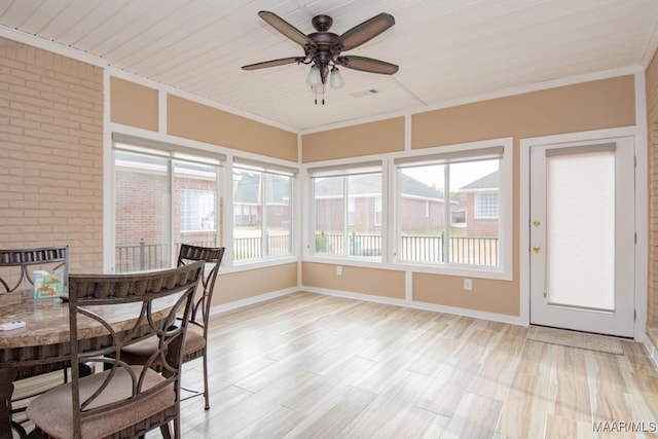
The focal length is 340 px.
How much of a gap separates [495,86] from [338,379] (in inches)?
142

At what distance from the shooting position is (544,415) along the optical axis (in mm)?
2209

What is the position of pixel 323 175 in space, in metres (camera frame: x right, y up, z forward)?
(-0.09, 0.73, 5.70)

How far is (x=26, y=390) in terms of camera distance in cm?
260

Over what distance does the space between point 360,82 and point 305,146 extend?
2157 millimetres

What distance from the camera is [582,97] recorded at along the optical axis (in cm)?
368

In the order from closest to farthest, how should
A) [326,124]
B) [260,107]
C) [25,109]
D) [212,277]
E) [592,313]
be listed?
1. [212,277]
2. [25,109]
3. [592,313]
4. [260,107]
5. [326,124]

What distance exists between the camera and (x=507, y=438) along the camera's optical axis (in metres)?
1.99

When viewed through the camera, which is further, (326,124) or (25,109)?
(326,124)

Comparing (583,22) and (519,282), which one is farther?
(519,282)

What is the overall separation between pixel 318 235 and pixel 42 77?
3.99m

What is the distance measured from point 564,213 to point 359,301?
9.36 ft

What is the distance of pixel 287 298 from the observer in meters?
5.32

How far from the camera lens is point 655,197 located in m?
3.29

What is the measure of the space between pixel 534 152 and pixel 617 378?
2377 millimetres

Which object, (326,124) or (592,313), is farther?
(326,124)

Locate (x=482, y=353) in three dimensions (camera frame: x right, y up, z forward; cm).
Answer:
(144, -125, 322)

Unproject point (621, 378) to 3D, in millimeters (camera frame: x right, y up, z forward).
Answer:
(2275, -1240, 2674)

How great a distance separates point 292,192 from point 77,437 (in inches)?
189

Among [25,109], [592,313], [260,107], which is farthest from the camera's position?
[260,107]

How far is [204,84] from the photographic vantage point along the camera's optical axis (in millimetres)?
3939

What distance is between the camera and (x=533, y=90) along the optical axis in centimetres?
393

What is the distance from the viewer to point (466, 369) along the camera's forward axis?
2875 millimetres
